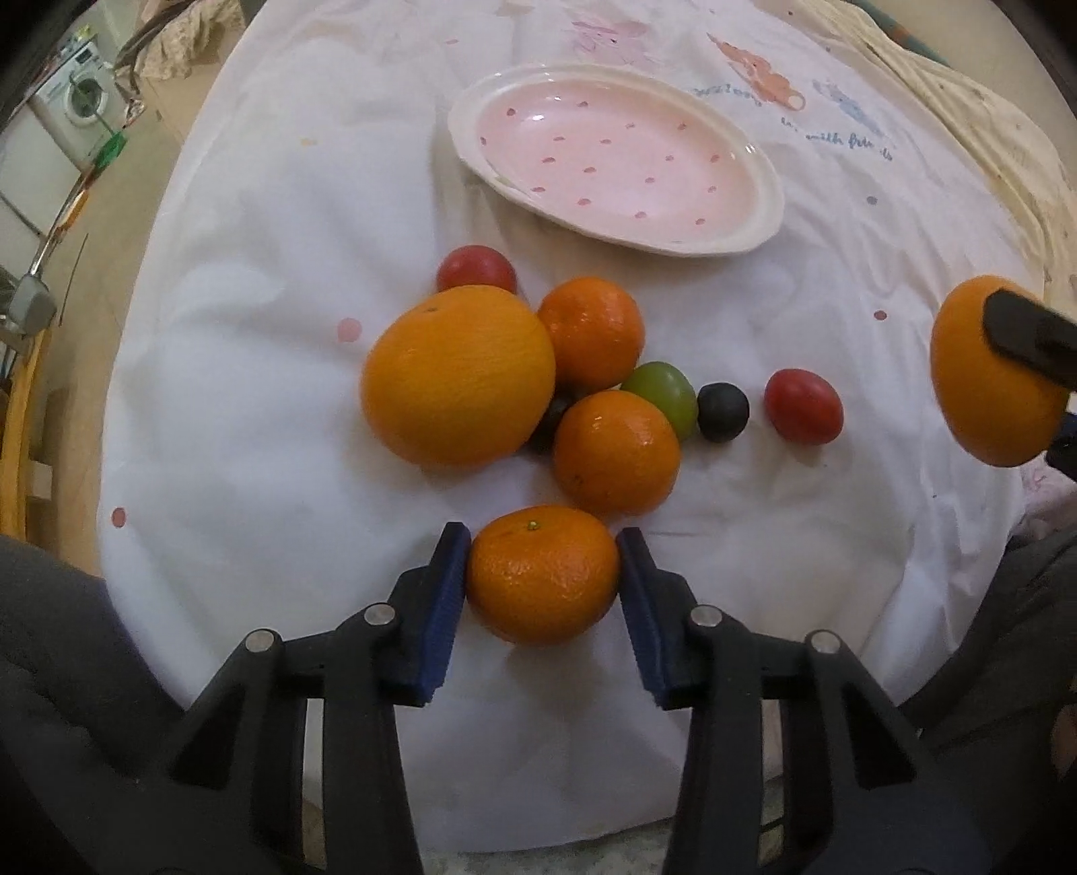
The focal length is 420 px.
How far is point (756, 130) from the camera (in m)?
0.223
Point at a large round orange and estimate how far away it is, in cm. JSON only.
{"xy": [540, 566], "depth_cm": 9.7}
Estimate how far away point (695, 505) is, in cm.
14.9
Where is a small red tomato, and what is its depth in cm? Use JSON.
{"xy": [802, 405], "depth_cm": 14.6}
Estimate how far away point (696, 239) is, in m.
0.186
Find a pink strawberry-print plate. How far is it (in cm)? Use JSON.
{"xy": [611, 153], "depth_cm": 21.4}
